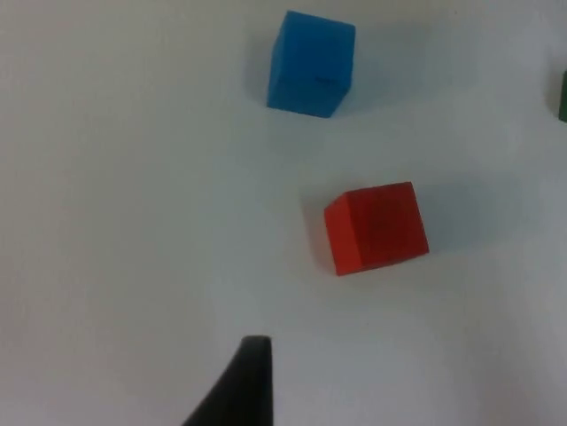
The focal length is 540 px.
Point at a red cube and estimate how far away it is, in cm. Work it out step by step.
Pixel: (376, 227)
Edges: (327, 238), (420, 216)
Apparent span = √((420 - 327)² + (238 - 216)²) = 96 px
Real span ≈ 6.6 cm
Distance = focal length · real span / apparent span = 540 · 6.6 / 96 = 37.1 cm
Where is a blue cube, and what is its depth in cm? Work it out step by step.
Pixel: (310, 65)
Edges: (302, 114), (321, 18)
Apparent span = √((321 - 302)² + (114 - 18)²) = 98 px
Real span ≈ 6.6 cm
Distance = focal length · real span / apparent span = 540 · 6.6 / 98 = 36.4 cm
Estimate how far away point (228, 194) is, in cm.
37.4
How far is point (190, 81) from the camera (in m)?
0.39
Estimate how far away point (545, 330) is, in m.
0.40
